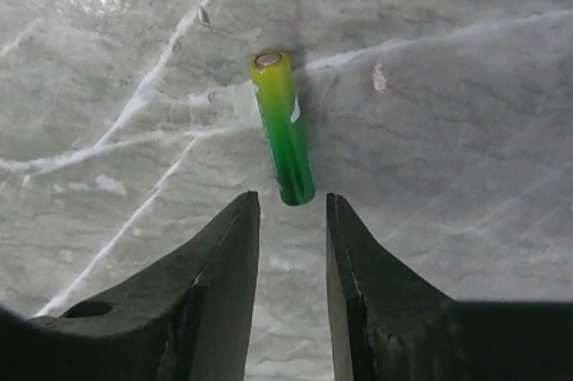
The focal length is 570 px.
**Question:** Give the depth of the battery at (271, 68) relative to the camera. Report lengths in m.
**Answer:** 0.138 m.

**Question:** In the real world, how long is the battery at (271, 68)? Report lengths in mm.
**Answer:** 44 mm.

